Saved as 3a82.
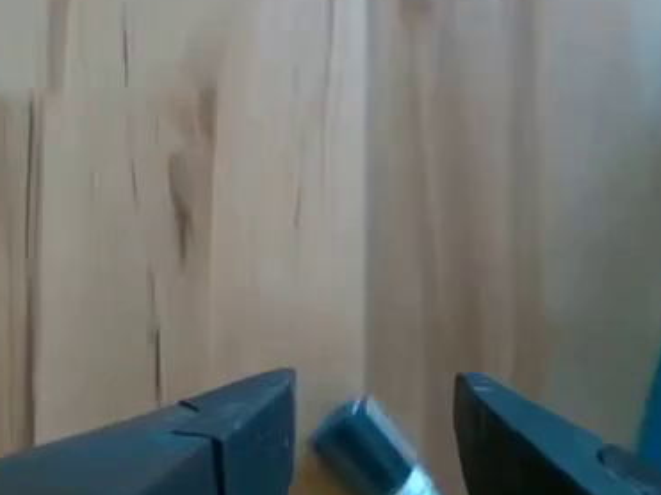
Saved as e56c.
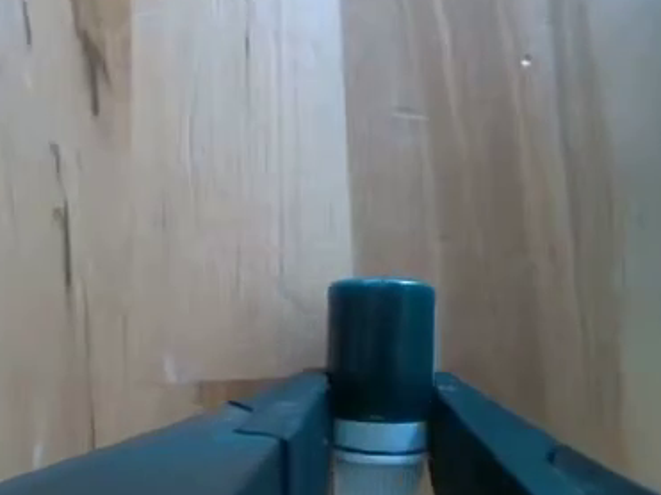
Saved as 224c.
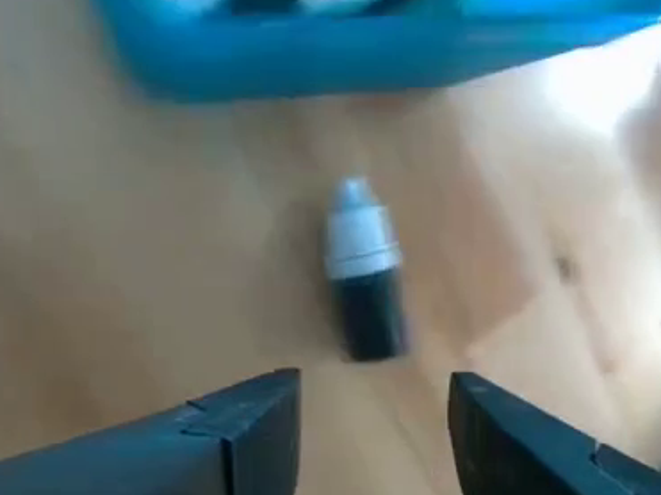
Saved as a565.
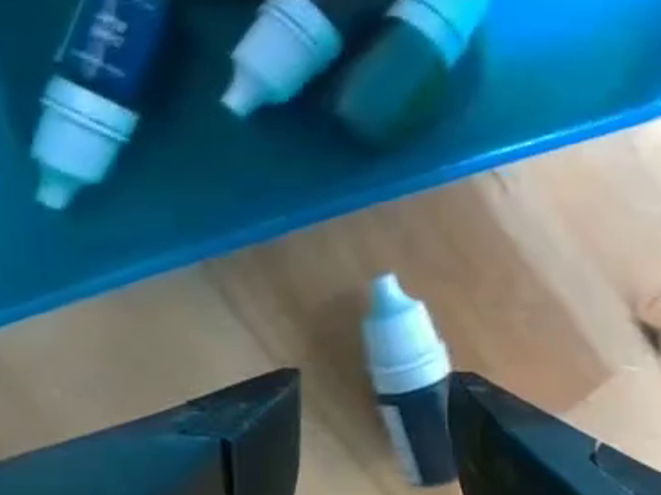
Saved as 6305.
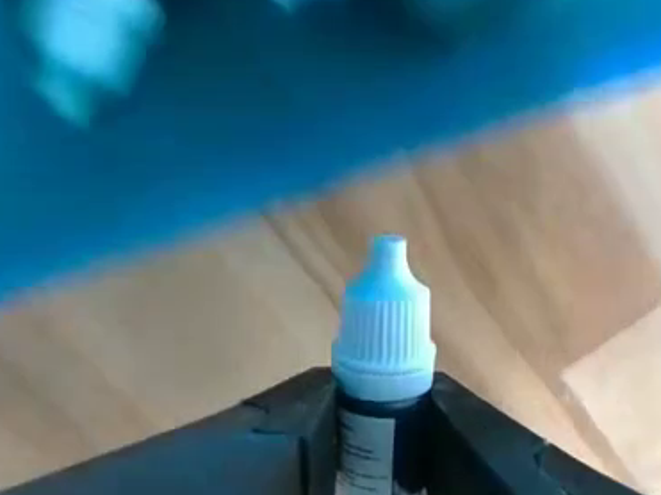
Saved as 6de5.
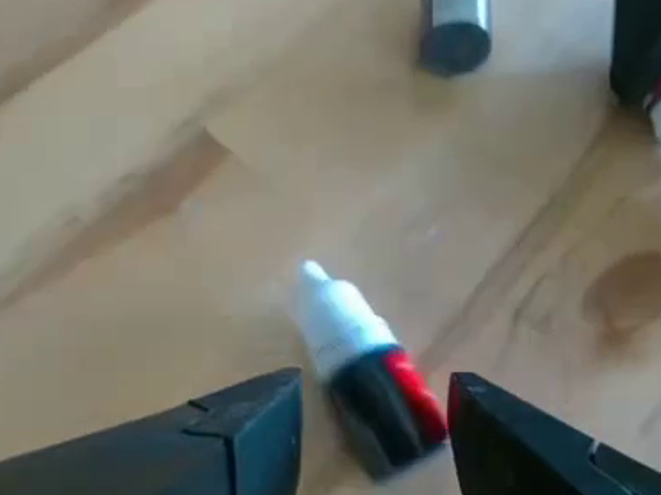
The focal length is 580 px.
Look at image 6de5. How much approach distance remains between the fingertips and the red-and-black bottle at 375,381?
The red-and-black bottle at 375,381: 16 millimetres.
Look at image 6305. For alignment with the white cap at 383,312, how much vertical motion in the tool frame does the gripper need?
It's 22 millimetres up.
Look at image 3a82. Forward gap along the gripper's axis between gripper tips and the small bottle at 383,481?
It's 30 millimetres.
